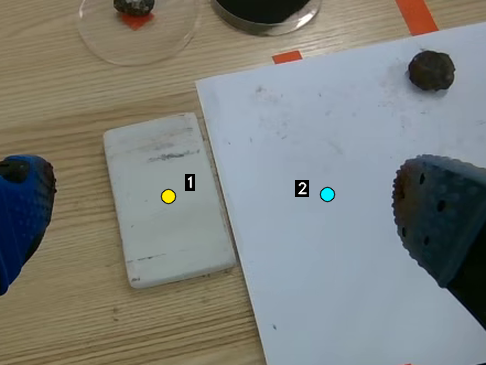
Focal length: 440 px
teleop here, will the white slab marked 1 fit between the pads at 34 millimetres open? no
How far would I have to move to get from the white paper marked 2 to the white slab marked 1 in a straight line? 99 millimetres
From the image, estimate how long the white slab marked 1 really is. 102 millimetres
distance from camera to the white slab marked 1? 263 millimetres
